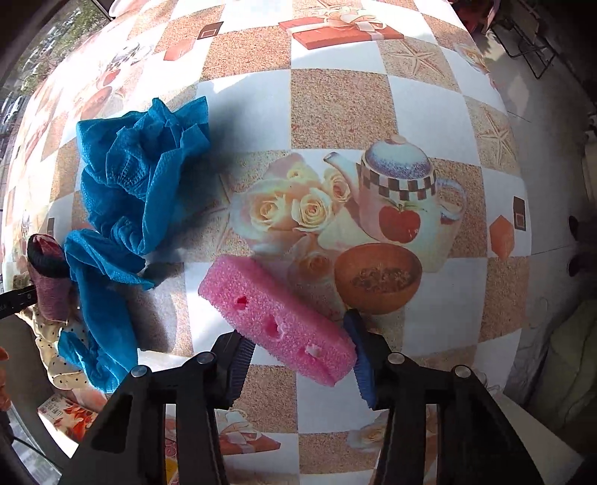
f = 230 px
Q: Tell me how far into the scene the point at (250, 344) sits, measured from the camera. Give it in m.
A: 0.104m
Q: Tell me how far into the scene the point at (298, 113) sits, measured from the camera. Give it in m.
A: 0.126m
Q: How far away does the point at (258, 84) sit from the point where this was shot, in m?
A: 0.125m
